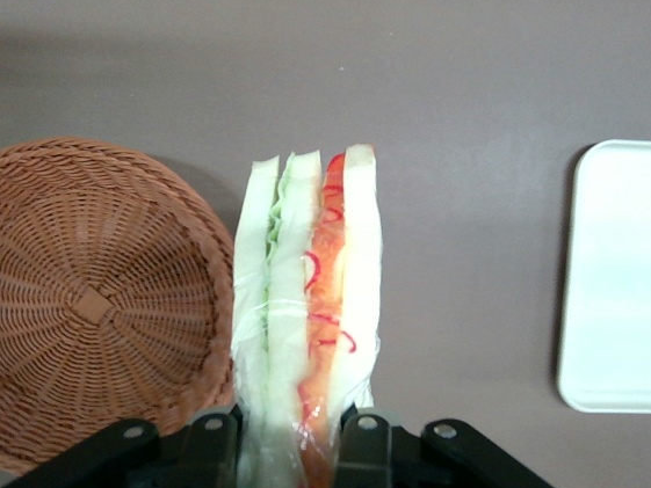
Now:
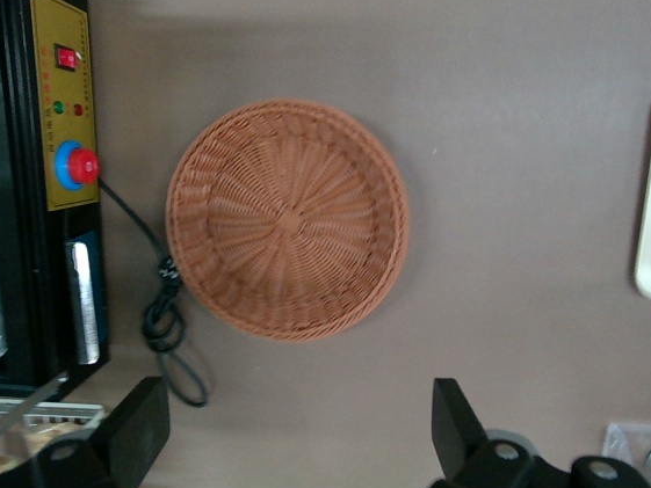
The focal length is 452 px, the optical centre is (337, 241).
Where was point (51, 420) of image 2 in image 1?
out of view
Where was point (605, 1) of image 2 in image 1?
[505, 38]
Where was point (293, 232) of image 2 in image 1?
[97, 321]
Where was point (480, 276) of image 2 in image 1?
hidden
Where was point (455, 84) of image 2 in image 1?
[323, 128]
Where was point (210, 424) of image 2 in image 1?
out of view
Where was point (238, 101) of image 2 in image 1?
[28, 138]
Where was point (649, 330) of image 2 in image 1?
[580, 452]
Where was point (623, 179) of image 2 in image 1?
[539, 256]
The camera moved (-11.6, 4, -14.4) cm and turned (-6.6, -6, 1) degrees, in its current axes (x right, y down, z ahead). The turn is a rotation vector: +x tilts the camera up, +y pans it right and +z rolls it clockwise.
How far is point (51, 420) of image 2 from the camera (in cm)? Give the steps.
In image 1: out of view, so can't triangulate
Estimated depth ~ 65.5 cm
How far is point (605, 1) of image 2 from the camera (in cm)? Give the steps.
In image 1: (505, 38)
Lens distortion: small
Corrected for the turn = (505, 38) rotated by (6.6, 6, -1) degrees = (570, -44)
Shift in y = -44 - 1 = -45 px
Pixels from centre = -44 - 241 = -285 px
Depth = (focal length * move down - pixels from centre * move ahead) / shift = (452 * 4 - (-285) * (-14.4)) / (-45) = (1808 - 4104) / (-45) = -2296 / (-45) = 51.0 cm
